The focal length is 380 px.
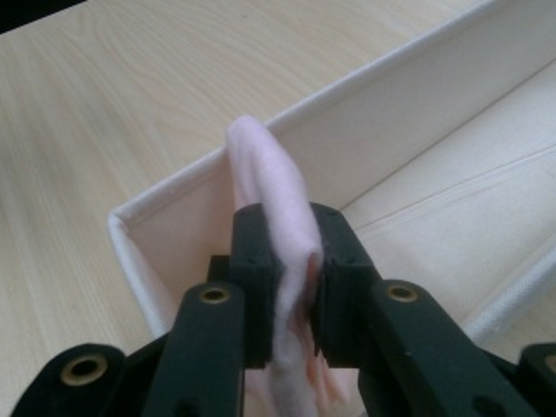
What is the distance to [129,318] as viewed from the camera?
210mm

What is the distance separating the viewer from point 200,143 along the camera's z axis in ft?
0.961

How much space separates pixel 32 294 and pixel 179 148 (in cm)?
14.3

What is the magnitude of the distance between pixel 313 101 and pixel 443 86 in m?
0.105

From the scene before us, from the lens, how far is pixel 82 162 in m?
0.289

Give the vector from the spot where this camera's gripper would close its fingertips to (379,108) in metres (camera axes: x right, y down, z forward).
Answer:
(0.051, -0.057, 0.083)

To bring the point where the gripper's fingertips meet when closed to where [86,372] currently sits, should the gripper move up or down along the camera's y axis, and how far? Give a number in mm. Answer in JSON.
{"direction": "down", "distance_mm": 18}

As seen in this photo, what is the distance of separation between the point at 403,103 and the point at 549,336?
139 millimetres

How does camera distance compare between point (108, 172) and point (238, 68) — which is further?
point (238, 68)

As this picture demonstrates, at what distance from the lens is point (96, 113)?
1.064ft

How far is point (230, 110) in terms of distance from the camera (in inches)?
12.38

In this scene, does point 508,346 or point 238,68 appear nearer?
point 508,346

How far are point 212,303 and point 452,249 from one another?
190 mm

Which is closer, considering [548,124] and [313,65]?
[548,124]

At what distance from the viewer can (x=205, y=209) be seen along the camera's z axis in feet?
0.507

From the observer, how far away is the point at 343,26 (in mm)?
378

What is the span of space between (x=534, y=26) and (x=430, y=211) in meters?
0.137

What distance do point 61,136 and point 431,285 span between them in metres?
0.304

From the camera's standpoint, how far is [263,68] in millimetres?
346

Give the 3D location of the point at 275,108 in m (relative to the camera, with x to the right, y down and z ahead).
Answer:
(-0.003, -0.082, 0.311)

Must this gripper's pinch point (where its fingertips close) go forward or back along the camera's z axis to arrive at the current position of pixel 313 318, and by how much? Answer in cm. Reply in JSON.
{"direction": "back", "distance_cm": 3.1}

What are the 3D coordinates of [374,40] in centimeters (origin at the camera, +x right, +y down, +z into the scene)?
(9.0, -15.7, 36.0)

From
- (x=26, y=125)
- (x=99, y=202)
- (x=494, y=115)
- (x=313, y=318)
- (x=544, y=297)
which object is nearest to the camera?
(x=313, y=318)

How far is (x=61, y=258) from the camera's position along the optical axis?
23.7 cm

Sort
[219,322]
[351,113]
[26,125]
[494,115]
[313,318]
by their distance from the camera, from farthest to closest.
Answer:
[26,125]
[494,115]
[351,113]
[313,318]
[219,322]

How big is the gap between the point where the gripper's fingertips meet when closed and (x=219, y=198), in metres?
0.051

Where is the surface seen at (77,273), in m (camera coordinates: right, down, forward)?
(-0.127, 0.041, 0.230)
